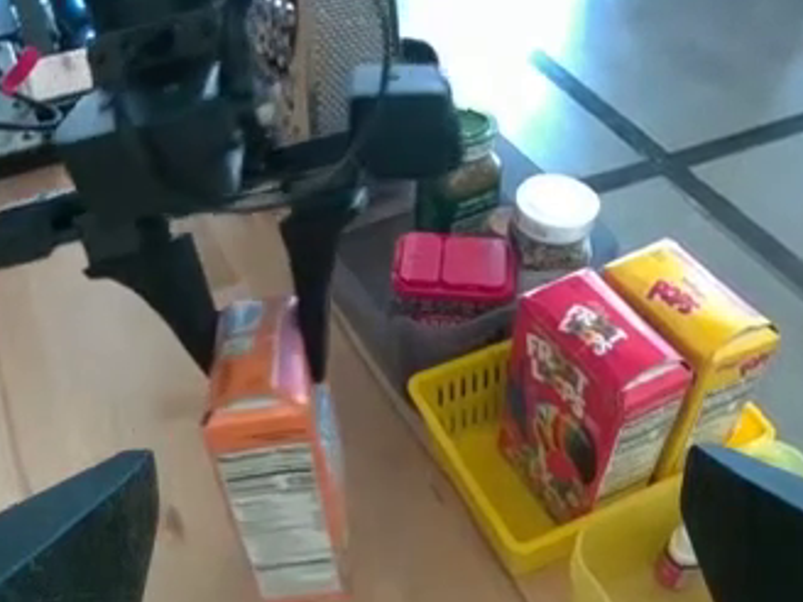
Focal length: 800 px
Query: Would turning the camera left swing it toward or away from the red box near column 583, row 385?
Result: Away from.
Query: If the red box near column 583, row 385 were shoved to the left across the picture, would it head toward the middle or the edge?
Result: The middle.
